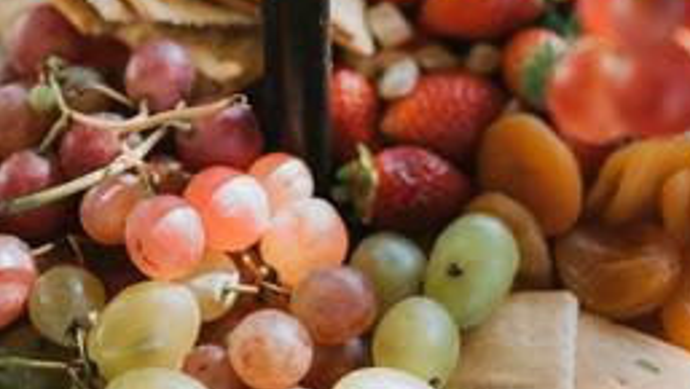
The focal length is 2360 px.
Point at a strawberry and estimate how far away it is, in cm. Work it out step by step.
Location: (404, 189)
Opposite edges: (342, 183), (468, 194)
Size in the image = √((468 - 342)² + (194 - 183)²) = 126 px
Real size ≈ 3.1 cm
Depth = focal length · real size / size in the image = 2360 · 3.1 / 126 = 58.1 cm
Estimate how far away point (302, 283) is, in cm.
54.9
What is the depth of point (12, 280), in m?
0.550
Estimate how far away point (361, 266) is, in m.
0.566
